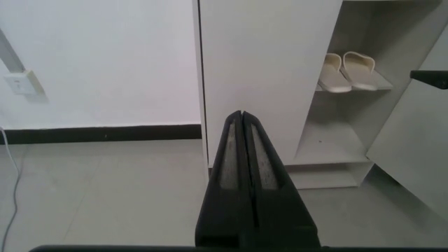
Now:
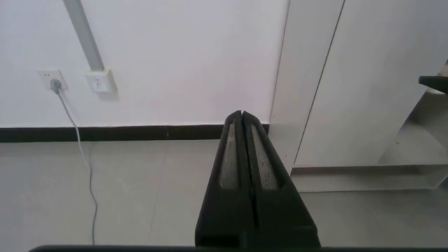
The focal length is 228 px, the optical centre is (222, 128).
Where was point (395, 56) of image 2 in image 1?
[267, 53]
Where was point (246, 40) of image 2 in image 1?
[161, 41]
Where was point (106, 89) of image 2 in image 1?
[29, 91]
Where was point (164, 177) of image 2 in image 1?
[92, 178]
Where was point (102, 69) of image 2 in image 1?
[22, 71]
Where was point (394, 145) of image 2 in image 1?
[316, 143]
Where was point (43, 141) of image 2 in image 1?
out of view
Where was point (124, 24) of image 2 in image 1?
[35, 26]
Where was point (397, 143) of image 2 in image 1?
[319, 141]
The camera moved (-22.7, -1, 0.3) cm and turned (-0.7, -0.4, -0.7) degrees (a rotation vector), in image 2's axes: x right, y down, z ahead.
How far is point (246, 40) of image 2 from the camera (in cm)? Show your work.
Same point in image 1: (161, 41)
Lens distortion: small
Corrected for the turn = (161, 41) rotated by (0.7, 0.4, 0.7) degrees = (164, 37)
Disparity in x = 164 - 246 = -82 px
Pixels from centre = 164 - 222 = -58 px
Depth = (focal length * move right - pixels from centre * move ahead) / disparity = (228 * (-22.7) - (-58) * 0.3) / (-82) = (-5175.6 - (-17.4)) / (-82) = -5158.2 / (-82) = 62.9 cm
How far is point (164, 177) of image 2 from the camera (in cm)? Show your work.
Same point in image 1: (92, 178)
Lens distortion: small
Corrected for the turn = (92, 178) rotated by (0.7, 0.4, 0.7) degrees = (94, 173)
Disparity in x = 94 - 164 = -70 px
Pixels from centre = 94 - 222 = -128 px
Depth = (focal length * move right - pixels from centre * move ahead) / disparity = (228 * (-22.7) - (-128) * 0.3) / (-70) = (-5175.6 - (-38.4)) / (-70) = -5137.2 / (-70) = 73.4 cm
